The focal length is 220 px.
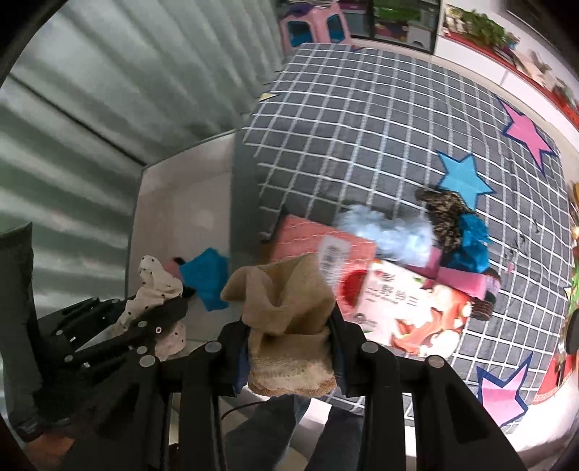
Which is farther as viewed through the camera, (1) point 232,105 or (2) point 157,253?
(1) point 232,105

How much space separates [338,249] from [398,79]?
47.4 cm

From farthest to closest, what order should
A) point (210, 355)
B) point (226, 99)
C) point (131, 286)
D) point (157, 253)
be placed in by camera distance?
point (226, 99), point (157, 253), point (131, 286), point (210, 355)

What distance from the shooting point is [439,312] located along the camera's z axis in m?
0.22

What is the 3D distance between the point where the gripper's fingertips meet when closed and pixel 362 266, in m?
0.07

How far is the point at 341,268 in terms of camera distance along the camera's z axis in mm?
174

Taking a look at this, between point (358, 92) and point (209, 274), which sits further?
point (358, 92)

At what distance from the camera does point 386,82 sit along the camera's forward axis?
1.212 feet

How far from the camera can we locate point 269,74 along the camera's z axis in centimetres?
114.7

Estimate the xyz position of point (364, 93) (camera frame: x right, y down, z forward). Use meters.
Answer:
(0.153, -0.324, 0.375)

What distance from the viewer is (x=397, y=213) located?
320mm

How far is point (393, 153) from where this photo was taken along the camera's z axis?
0.34m

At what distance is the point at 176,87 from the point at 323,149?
752 millimetres

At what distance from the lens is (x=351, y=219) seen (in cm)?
28.5

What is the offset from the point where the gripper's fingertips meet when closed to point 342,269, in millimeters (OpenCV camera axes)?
(39, -19, 44)

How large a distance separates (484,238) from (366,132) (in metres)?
0.27

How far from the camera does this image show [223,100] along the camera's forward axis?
36.62 inches

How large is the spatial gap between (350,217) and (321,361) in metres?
0.23

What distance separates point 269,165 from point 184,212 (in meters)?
0.19

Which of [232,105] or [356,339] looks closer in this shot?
[356,339]

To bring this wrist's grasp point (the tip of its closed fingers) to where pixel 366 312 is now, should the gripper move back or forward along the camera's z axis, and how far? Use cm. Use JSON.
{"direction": "forward", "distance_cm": 11.3}

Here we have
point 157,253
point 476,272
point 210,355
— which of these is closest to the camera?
point 210,355

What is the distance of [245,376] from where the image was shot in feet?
0.25

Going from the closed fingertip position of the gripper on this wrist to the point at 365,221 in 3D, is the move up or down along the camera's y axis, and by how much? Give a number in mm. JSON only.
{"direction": "up", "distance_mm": 69}

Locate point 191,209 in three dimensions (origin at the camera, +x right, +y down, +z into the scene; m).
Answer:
(-0.189, -0.071, 0.393)

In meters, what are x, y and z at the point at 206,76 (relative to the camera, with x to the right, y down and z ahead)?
(-0.384, -0.770, 0.745)
